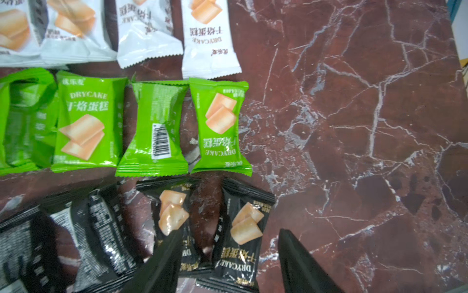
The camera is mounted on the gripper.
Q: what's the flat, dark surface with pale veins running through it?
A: a marble-look tabletop
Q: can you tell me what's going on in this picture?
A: rows of white, green and black drycake snack packets are laid out on a brown marbled surface, with dark gripper fingers at the bottom edge.
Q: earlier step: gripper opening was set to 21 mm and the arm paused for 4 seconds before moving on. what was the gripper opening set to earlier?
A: 21 mm
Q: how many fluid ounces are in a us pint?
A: 16 fluid ounces
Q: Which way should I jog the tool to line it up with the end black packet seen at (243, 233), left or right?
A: Right, as far as I can tell.
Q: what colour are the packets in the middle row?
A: the packets in the middle row are bright green.
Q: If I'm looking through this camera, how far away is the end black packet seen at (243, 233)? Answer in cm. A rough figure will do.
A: The depth is 14 centimetres.
